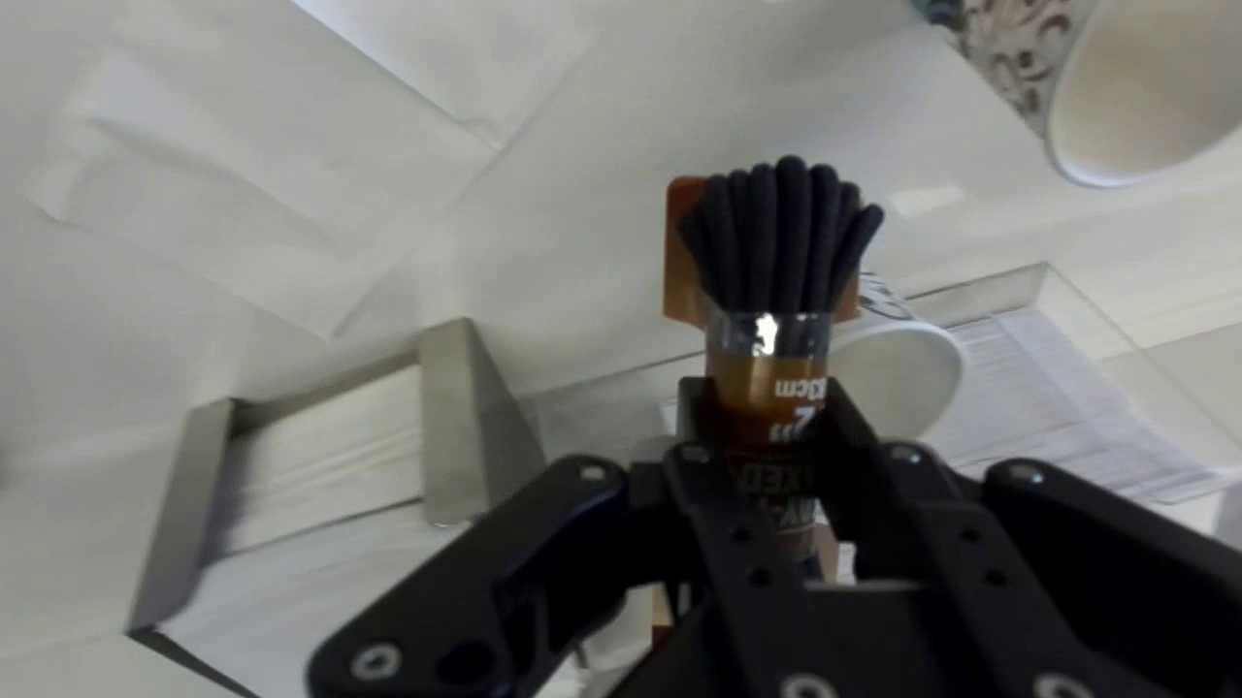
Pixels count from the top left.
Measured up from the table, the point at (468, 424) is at three inches.
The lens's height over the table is ten inches.
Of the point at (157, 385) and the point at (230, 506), the point at (157, 385) is lower.
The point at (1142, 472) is five inches above the table.
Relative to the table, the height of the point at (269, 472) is two inches.
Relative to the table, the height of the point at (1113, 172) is five inches.
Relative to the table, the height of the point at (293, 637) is five inches.
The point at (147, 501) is zero inches above the table.
